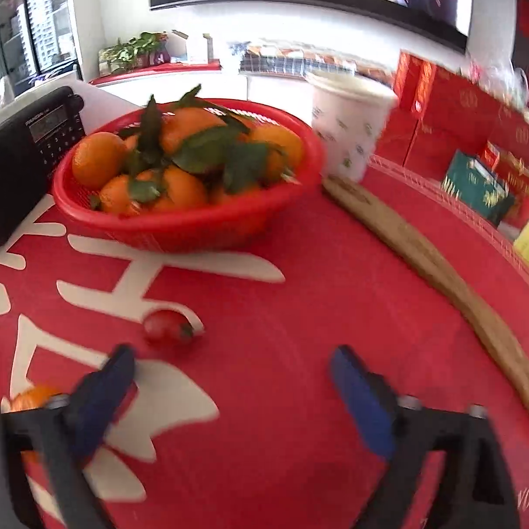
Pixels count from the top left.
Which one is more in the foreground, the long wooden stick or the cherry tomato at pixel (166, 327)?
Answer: Going with the cherry tomato.
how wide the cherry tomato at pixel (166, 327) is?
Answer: About 16 millimeters.
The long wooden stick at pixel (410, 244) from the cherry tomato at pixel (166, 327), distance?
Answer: My estimate is 158 millimeters.
